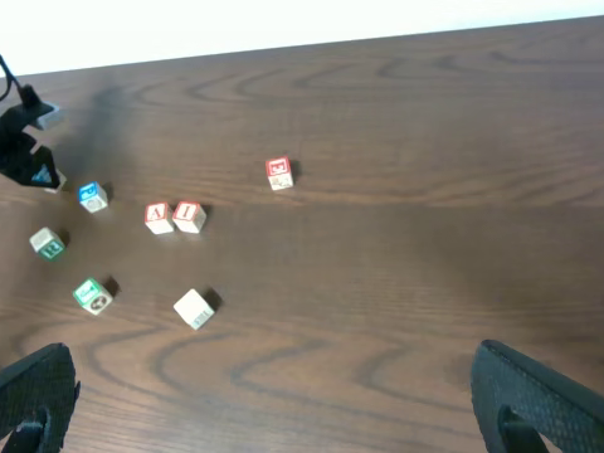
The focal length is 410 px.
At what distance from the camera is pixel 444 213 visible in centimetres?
51.1

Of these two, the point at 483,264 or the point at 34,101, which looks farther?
the point at 34,101

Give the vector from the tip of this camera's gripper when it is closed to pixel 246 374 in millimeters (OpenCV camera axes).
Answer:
(-53, 128, 349)

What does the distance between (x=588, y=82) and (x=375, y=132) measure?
0.289 m

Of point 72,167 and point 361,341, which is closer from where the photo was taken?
point 361,341

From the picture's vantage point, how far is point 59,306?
20.62 inches

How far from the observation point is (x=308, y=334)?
45.7 centimetres

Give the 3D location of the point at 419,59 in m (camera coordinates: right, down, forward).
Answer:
(0.185, -0.265, 0.662)

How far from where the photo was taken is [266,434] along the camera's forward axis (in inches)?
16.12

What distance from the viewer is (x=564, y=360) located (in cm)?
40.8

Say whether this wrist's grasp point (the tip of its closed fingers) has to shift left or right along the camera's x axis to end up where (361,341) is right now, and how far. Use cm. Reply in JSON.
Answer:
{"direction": "right", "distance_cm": 7.1}

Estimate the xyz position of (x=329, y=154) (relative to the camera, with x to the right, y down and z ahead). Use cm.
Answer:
(3.7, -10.4, 58.9)

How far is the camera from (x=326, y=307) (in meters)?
0.471

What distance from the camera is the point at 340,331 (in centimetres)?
45.4

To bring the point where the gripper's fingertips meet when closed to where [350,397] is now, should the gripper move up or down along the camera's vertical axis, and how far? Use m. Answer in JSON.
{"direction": "down", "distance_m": 0.138}

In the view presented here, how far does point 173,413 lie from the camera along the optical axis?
43.3 centimetres

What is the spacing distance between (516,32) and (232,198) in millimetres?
512

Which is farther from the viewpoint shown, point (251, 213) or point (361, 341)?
point (251, 213)

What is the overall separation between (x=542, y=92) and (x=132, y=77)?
2.286 ft

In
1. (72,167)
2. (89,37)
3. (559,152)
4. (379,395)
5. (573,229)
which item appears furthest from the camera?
(89,37)

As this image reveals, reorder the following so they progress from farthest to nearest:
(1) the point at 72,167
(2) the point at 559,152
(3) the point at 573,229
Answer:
1. (1) the point at 72,167
2. (2) the point at 559,152
3. (3) the point at 573,229

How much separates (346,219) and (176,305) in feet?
0.768

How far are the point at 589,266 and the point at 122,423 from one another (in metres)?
0.529

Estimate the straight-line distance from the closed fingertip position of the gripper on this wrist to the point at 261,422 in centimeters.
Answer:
36.4

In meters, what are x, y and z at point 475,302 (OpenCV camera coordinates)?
(0.182, 0.081, 0.450)

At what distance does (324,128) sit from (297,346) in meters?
0.325

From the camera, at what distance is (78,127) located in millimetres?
717
